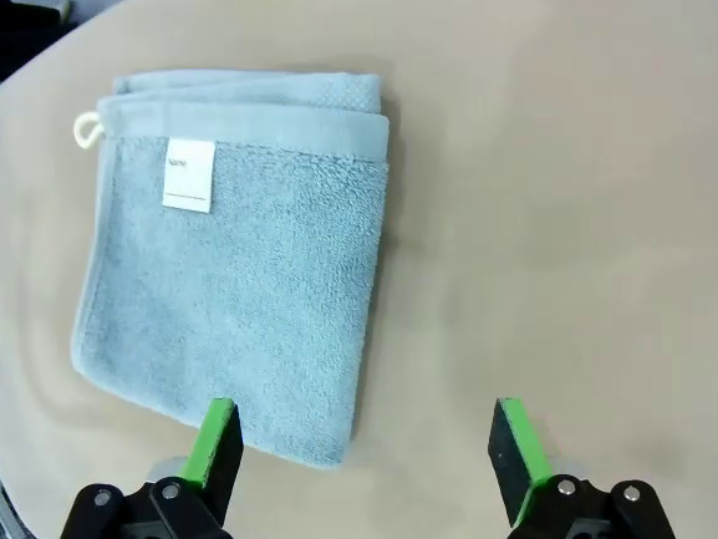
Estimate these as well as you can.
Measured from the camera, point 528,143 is 16.8 cm away.
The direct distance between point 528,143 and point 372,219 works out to 7.2 cm.
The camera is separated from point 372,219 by 18.6 cm.
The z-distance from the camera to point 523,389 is 19.1 cm.
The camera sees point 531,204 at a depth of 17.3 cm.
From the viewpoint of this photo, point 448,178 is 18.3 cm away.
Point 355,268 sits 19.4 cm from the camera.
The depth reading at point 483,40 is 16.5 cm.
